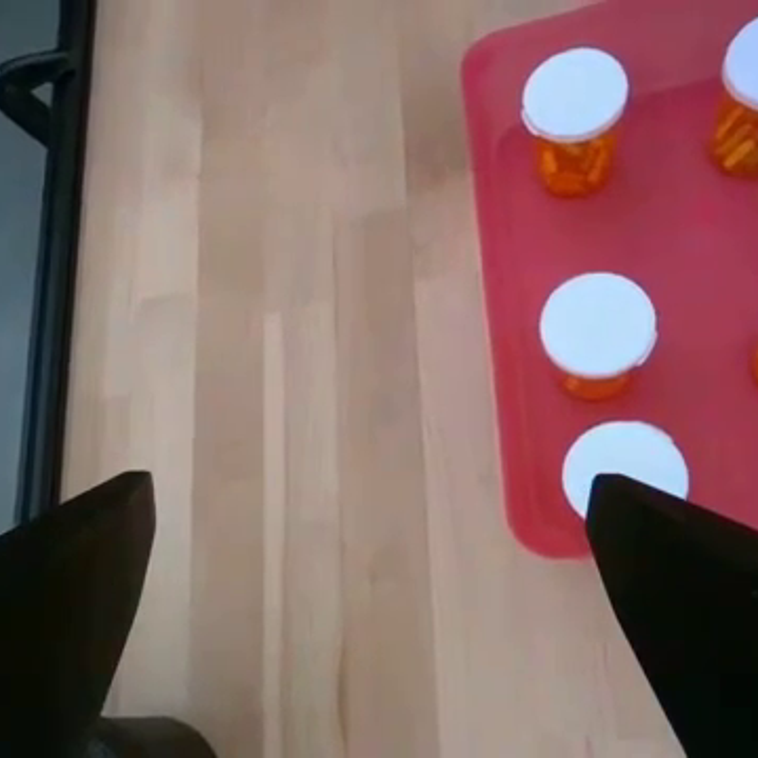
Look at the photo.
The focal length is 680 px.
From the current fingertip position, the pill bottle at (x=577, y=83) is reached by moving 12 centimetres right, 8 centimetres up and 25 centimetres forward.
